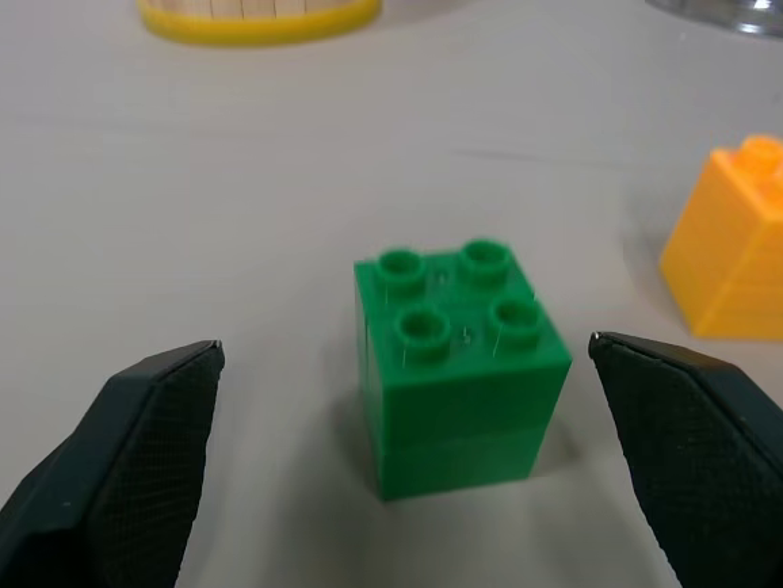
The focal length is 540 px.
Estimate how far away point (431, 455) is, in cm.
10.1
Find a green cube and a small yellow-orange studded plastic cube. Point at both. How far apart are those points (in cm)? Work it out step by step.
Green cube: pixel (466, 359), depth ≈ 9.0 cm
Small yellow-orange studded plastic cube: pixel (729, 260), depth ≈ 12.5 cm
Difference across the image ≈ 7.3 cm
Depth difference = 12.5 - 9.0 = 3.5 cm
Straight-line distance = sqrt(difference across the image^2 + depth difference^2) = sqrt(7.3^2 + 3.5^2) = 8.1 cm
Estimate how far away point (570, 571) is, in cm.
9.7
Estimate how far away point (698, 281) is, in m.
0.138
